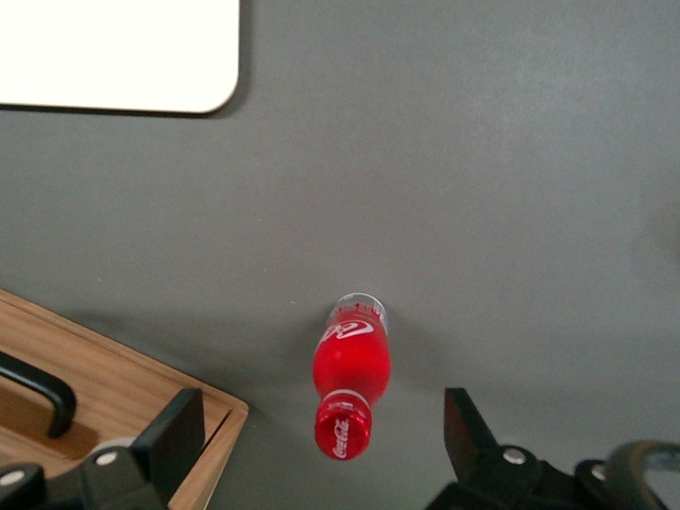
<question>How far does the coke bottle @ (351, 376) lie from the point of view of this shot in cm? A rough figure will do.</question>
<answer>23</answer>
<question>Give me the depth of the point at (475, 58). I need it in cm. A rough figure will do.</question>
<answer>34</answer>
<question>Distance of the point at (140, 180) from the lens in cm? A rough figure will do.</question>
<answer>37</answer>
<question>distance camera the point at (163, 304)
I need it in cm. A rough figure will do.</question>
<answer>38</answer>
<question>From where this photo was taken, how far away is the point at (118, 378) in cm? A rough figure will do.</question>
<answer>34</answer>
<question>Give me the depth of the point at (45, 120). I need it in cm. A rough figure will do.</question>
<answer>36</answer>
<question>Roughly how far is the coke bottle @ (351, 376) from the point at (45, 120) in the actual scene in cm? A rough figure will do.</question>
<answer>36</answer>
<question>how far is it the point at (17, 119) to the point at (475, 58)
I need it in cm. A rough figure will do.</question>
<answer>41</answer>
